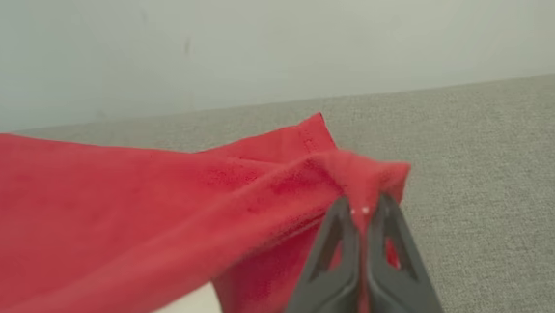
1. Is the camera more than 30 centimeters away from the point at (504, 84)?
Yes
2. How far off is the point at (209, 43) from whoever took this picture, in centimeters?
Roughly 53.7 centimeters.
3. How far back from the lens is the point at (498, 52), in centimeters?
50.7 centimeters.
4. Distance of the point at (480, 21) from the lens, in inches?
It's about 19.3 inches away.
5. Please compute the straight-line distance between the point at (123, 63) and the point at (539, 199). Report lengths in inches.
Roughly 17.9 inches.
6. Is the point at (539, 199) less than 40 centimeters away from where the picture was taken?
Yes
